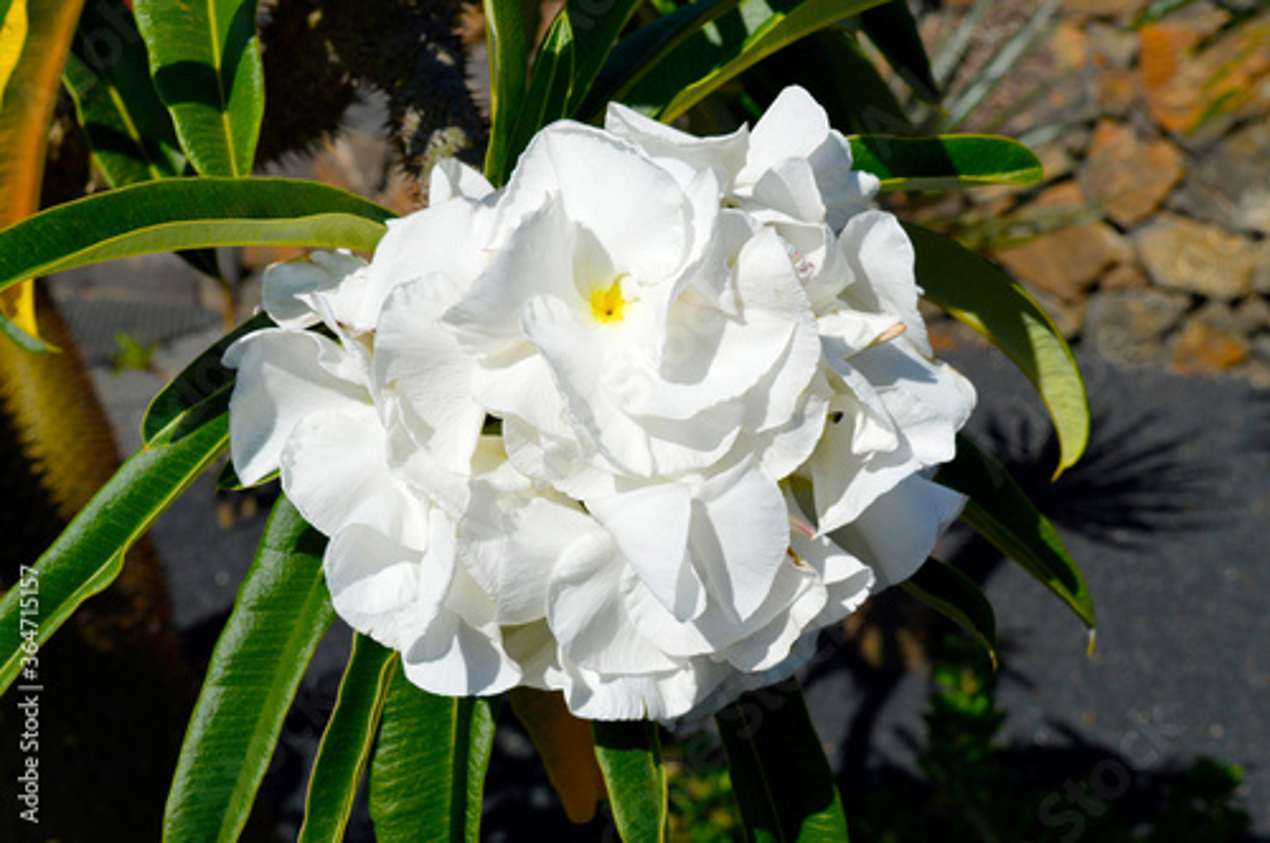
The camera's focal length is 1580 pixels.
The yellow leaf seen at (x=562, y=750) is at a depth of 51.1cm.
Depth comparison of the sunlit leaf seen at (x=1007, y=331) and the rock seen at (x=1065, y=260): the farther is the rock.
